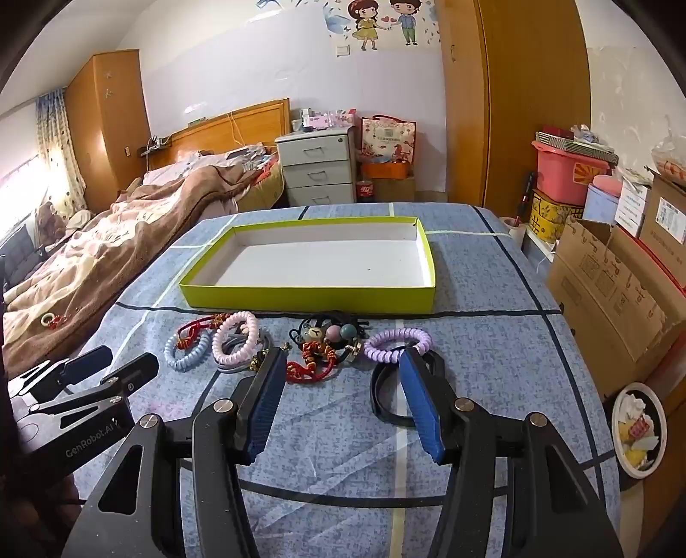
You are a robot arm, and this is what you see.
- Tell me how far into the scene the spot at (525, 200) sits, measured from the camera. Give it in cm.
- 86.4 cm
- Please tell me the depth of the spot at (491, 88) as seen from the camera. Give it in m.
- 0.656 m
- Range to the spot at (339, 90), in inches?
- 55.6 in
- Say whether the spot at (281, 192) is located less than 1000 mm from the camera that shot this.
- No
